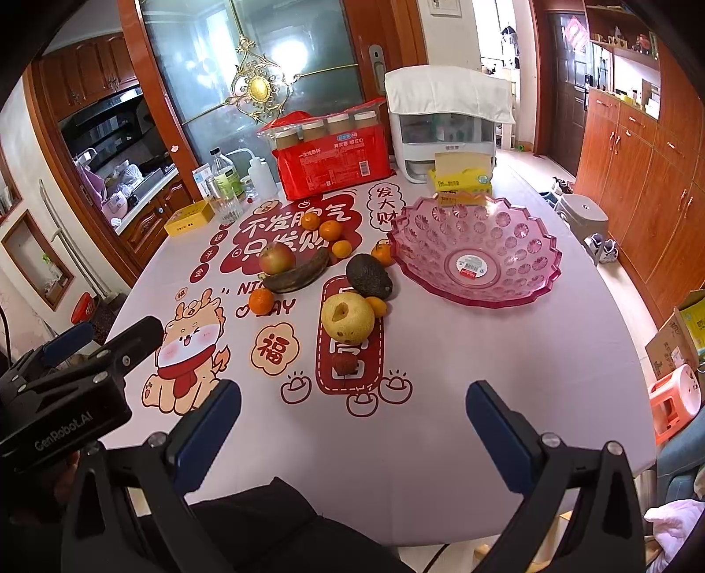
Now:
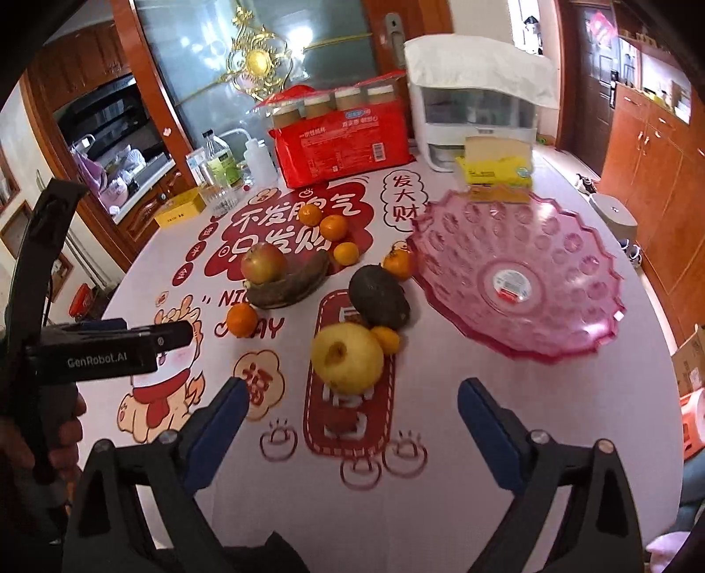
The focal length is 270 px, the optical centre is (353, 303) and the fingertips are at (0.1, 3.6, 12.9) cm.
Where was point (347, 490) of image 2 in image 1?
[352, 418]
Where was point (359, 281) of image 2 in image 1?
[353, 265]
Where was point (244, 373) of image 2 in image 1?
[265, 341]
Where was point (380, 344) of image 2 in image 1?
[372, 308]
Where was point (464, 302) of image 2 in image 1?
[433, 278]
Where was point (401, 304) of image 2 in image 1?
[385, 281]
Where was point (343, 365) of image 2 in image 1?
[346, 319]
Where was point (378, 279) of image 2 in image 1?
[367, 263]
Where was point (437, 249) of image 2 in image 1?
[411, 242]
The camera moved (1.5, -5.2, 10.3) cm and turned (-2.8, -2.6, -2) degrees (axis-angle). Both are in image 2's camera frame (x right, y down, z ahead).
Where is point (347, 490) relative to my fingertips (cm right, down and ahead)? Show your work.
Match in image 1: (352, 418)
Lens distortion: too large to triangulate
Depth by eye ≈ 21.2 cm
Right of the camera ≈ -0.5 cm
Down from the camera ≈ 17.8 cm
From the fingertips = (right, down, depth) - fingertips = (-0.5, 17.8, 21.2) - (0.1, 3.6, 12.9) = (-0.6, 14.2, 8.3) cm
Would closing now pinch that exact spot? no
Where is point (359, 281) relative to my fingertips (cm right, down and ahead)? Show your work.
Match in image 1: (353, 265)
Lens distortion: small
With the camera's turn undone = (353, 265) rotated by (2.8, 2.6, 2) degrees = (367, 252)
Disparity in y = 252 - 281 = -29 px
Pixels from centre = 252 - 303 = -51 px
Depth = (focal length · move down - pixels from centre · move ahead) / disparity = (270 · (-5.2) - (-51) · 10.3) / (-29) = (-1404 - (-525.3)) / (-29) = -878.7 / (-29) = 30.3 cm
Right of the camera = (x - centre x) · depth / focal length = (359 - 353) · 30.3 / 270 = 0.7 cm
Down from the camera = (y - centre y) · depth / focal length = (281 - 303) · 30.3 / 270 = -2.5 cm
From the fingertips = (right, down, depth) - fingertips = (0.7, -2.5, 30.3) - (0.1, 3.6, 12.9) = (0.6, -6.1, 17.4) cm
Would closing now pinch that exact spot? no
